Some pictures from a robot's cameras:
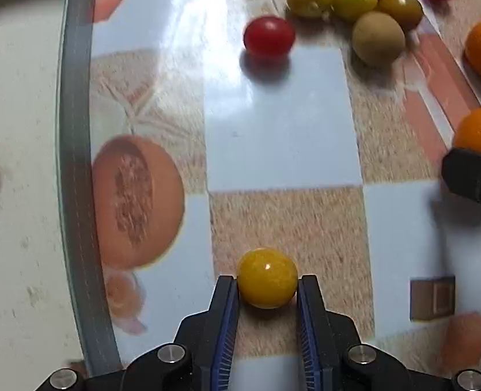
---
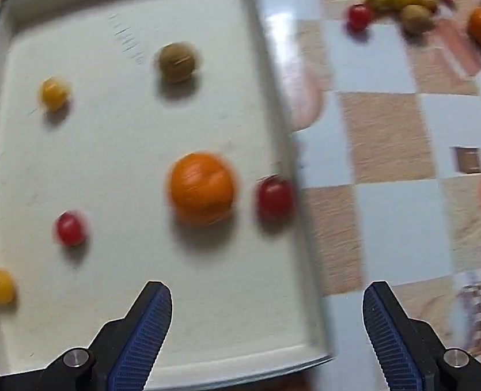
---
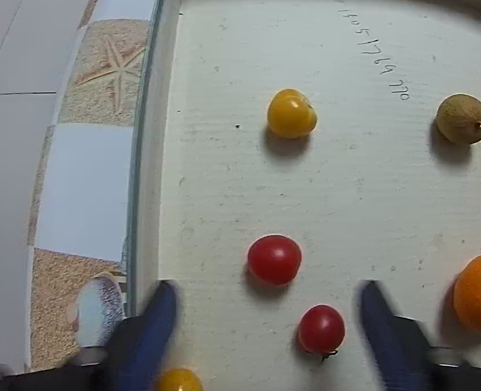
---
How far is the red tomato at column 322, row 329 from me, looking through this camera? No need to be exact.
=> Roughly 14 cm
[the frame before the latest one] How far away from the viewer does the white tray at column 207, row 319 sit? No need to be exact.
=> Roughly 20 cm
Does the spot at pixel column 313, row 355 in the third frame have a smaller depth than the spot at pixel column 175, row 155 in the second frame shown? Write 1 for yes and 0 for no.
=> 1
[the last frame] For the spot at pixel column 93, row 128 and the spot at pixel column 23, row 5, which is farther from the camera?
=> The spot at pixel column 23, row 5
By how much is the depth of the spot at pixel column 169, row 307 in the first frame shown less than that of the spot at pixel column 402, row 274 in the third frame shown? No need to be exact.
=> 2 cm
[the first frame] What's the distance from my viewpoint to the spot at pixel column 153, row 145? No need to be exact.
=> Roughly 14 cm
